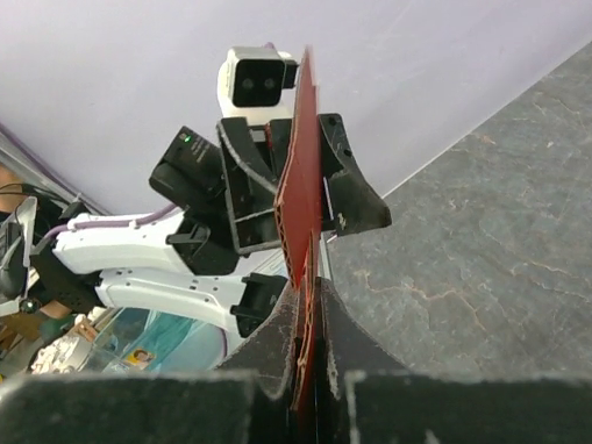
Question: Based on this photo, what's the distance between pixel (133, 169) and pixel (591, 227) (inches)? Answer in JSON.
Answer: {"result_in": 27.7}

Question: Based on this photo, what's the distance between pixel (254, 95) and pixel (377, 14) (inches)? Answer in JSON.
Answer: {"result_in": 16.9}

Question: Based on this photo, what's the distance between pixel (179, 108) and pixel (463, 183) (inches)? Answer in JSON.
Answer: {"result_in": 18.5}

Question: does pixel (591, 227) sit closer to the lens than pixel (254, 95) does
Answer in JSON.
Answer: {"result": false}

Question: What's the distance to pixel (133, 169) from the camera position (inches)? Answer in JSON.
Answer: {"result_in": 32.2}

